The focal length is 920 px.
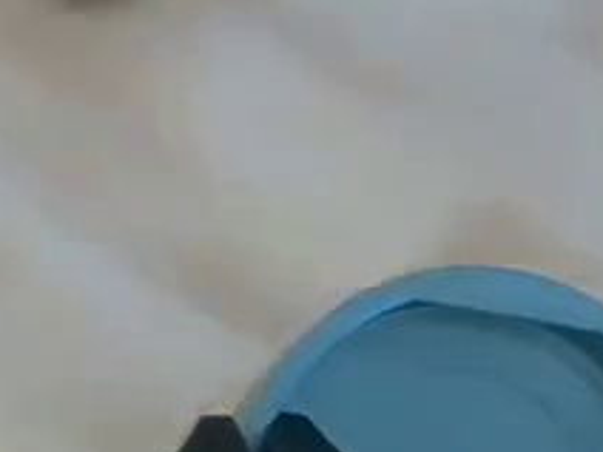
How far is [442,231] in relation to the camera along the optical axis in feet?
0.806

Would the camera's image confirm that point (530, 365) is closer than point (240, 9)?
Yes

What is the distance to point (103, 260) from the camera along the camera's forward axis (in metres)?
0.234

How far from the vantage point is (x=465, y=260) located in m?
0.246

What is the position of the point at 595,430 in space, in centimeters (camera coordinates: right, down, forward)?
(3.7, 2.7, 12.4)

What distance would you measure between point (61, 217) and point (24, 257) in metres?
0.014

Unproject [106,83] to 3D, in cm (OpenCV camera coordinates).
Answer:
(-5.1, -3.7, 23.8)

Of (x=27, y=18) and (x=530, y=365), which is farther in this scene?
(x=27, y=18)

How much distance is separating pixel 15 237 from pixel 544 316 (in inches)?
6.00

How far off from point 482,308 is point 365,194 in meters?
0.127

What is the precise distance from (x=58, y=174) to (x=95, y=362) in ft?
0.163

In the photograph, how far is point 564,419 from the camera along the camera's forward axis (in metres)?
0.123

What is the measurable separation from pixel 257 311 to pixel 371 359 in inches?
4.92

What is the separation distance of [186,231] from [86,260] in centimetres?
2.7

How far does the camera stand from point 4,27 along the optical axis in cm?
23.6

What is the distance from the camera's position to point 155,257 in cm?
23.6

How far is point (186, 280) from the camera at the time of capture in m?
0.236

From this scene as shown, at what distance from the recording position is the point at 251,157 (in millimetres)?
241

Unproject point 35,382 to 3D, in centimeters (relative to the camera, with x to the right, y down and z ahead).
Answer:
(-6.9, 4.0, 22.9)

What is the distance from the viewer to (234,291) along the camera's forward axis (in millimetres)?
238
